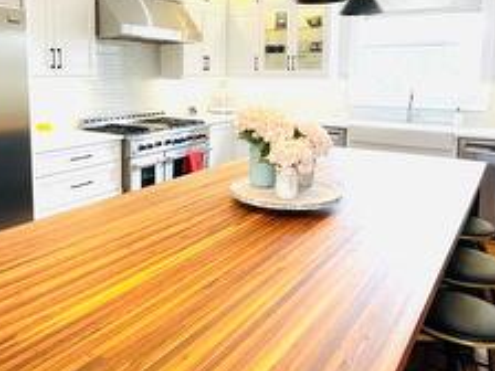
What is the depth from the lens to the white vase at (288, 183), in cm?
184.7
